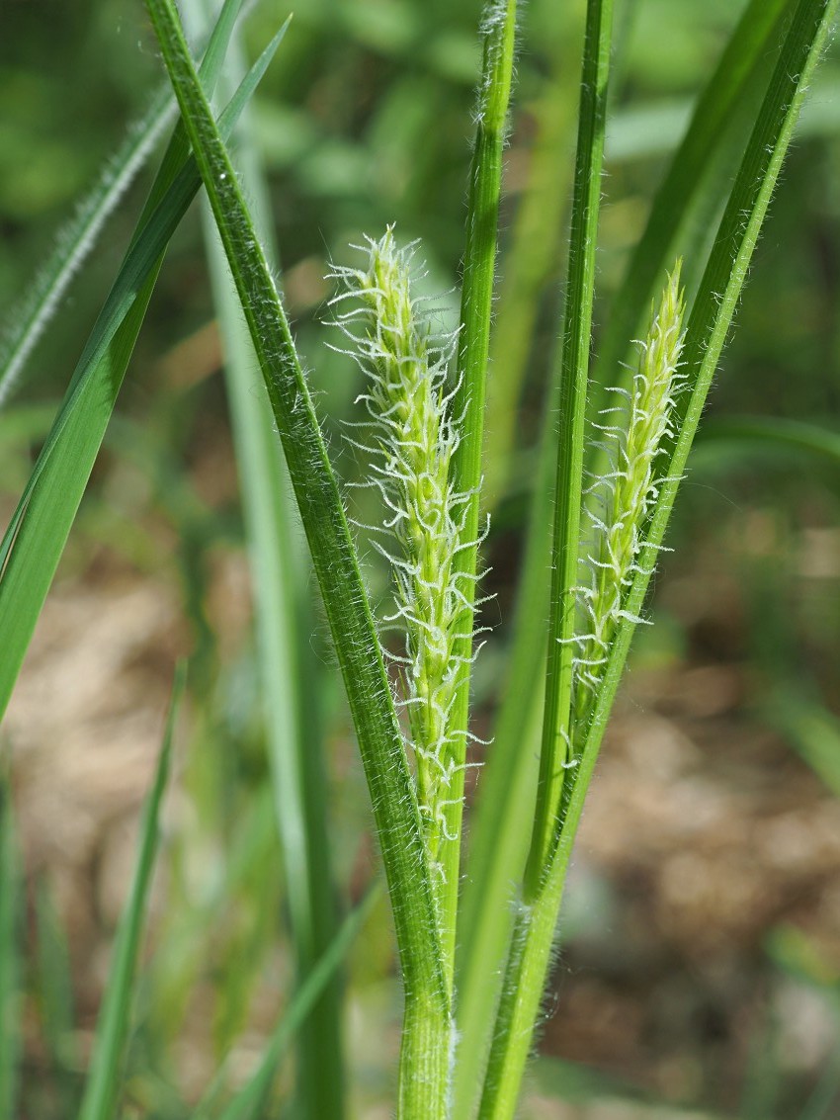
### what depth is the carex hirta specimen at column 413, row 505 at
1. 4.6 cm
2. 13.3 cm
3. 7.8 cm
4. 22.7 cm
3

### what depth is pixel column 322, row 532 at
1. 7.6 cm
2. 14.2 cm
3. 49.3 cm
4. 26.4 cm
1

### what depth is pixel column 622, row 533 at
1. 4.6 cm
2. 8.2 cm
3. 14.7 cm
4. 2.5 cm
2

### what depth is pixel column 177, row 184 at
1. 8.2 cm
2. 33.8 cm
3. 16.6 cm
1

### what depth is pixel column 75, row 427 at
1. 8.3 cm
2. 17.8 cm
1

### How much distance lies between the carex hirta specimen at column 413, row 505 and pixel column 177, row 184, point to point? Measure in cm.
2.0 cm

